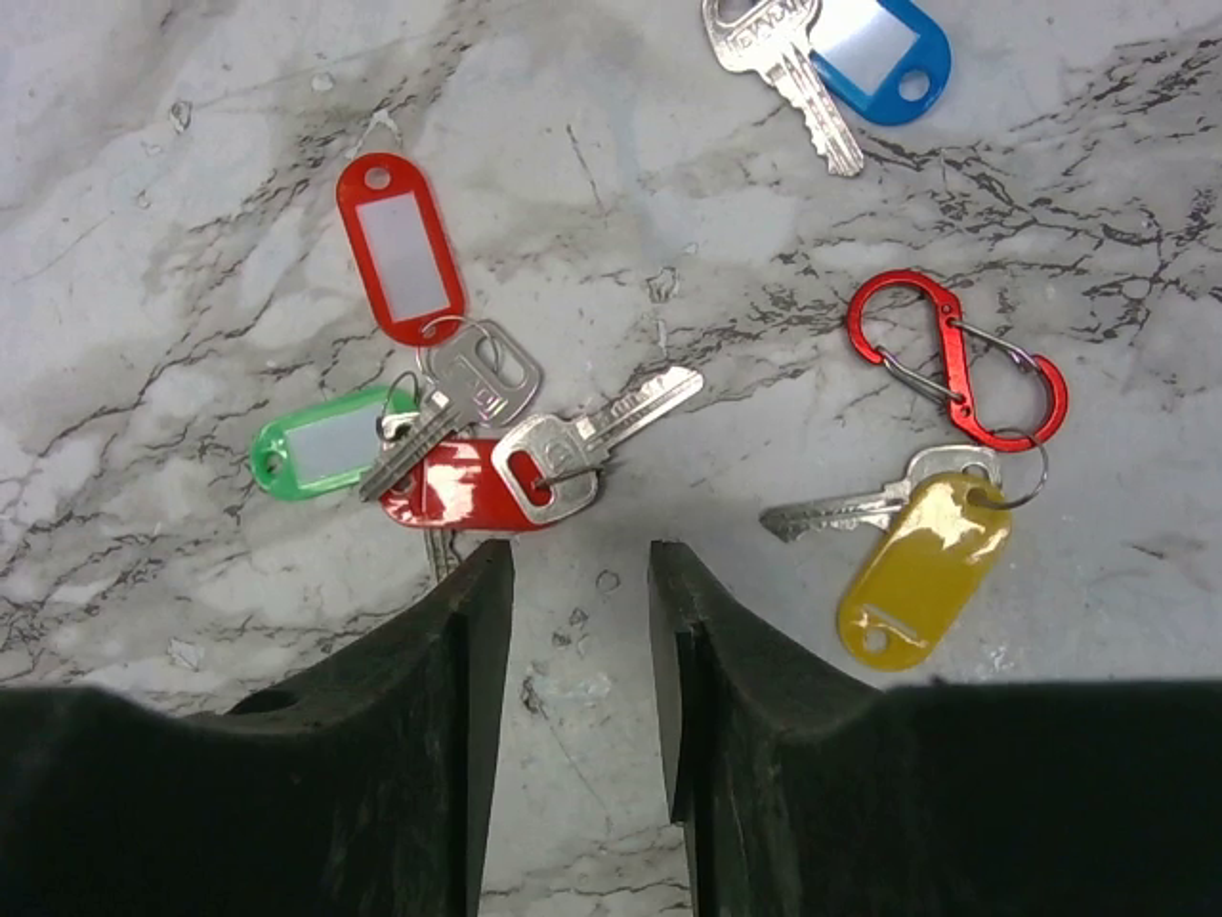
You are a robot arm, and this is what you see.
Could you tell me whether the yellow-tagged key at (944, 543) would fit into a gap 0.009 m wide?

No.

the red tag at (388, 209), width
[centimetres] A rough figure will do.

Approx. 2 cm.

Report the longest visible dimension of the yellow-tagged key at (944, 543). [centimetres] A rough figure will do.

Approx. 5 cm.

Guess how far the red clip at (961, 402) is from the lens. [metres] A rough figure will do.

Approx. 0.16 m.

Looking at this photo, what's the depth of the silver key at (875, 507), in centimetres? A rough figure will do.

Approx. 17 cm.

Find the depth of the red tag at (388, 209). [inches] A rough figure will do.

Approx. 7 in.

